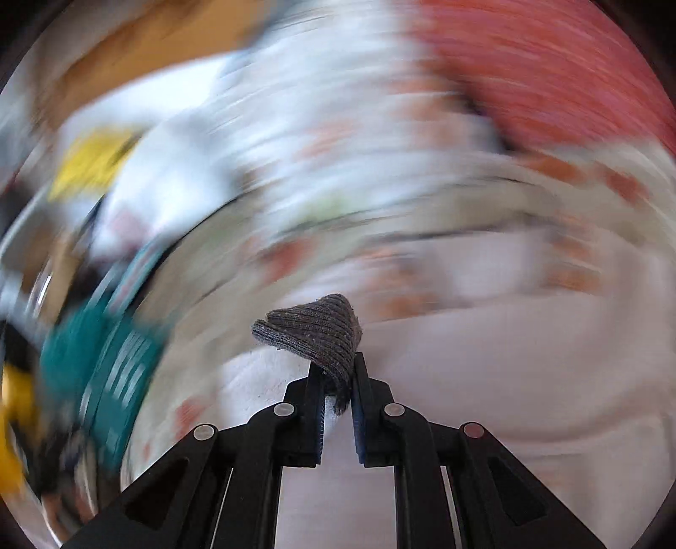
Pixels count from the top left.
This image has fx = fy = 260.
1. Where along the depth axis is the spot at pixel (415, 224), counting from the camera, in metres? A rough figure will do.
The spot at pixel (415, 224) sits about 0.32 m away.
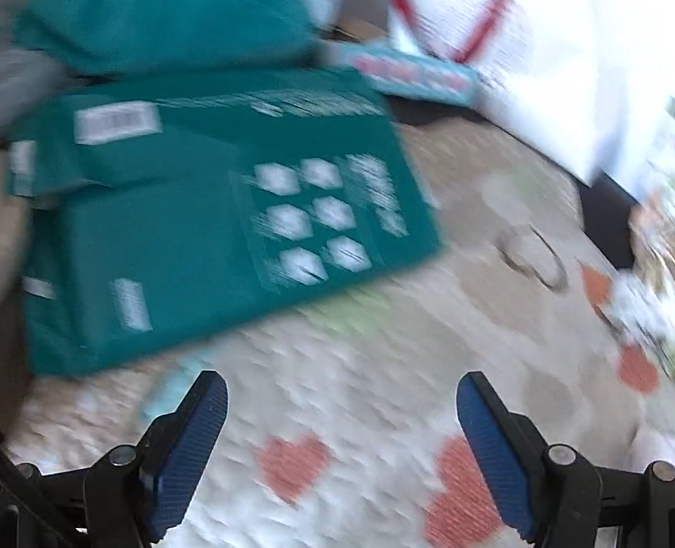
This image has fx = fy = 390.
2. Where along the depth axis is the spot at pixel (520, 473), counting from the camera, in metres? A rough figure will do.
The spot at pixel (520, 473) sits about 0.07 m away.
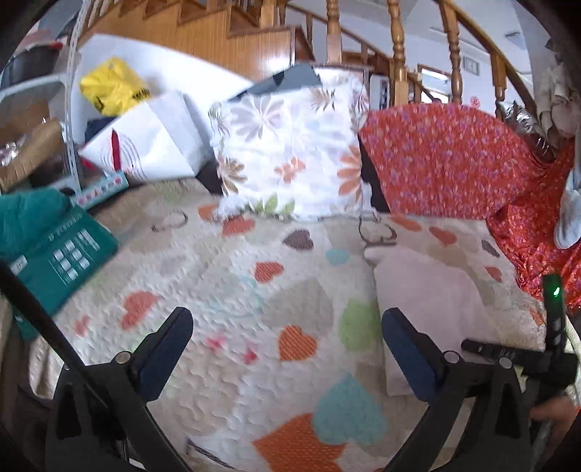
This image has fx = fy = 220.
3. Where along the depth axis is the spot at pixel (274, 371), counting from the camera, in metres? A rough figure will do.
The spot at pixel (274, 371) sits about 0.25 m away.
